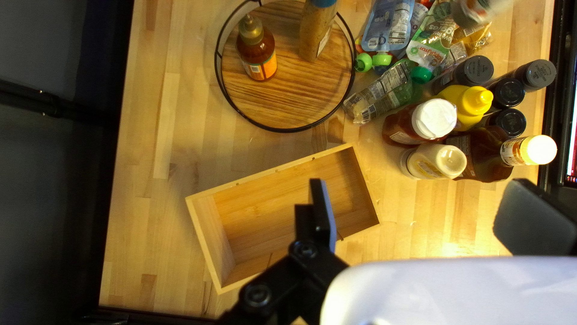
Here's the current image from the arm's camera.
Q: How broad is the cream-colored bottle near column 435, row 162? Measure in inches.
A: 2.2
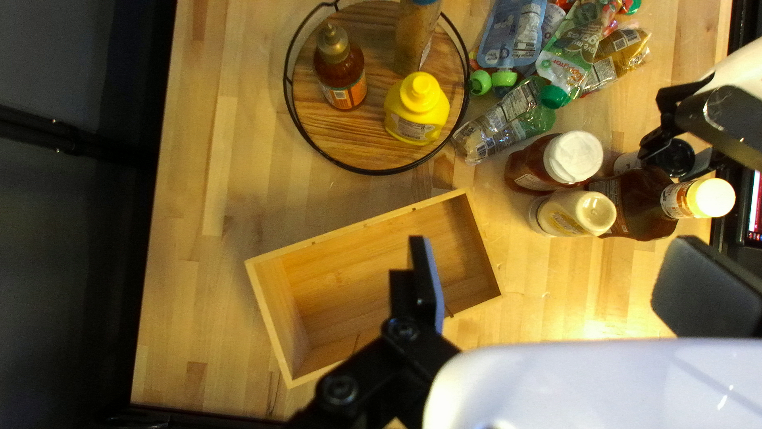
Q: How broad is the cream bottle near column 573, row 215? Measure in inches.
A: 2.1
